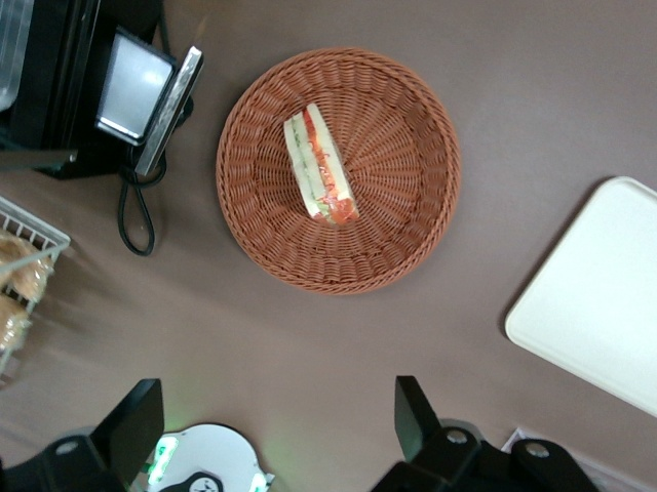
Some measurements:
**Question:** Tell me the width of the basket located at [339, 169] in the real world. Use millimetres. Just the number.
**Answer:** 289

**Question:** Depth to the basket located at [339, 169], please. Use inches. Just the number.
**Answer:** 17

